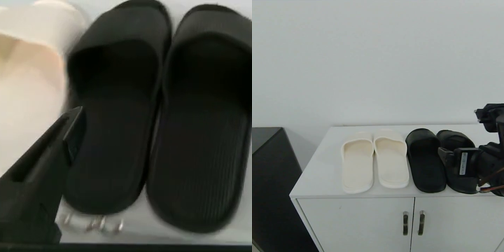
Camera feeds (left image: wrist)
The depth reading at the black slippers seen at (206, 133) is 21.9 centimetres.
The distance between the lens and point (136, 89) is 25.3 centimetres.
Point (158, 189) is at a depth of 21.2 centimetres.
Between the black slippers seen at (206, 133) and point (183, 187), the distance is 5.9 centimetres.
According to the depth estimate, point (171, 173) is 21.4 centimetres from the camera.
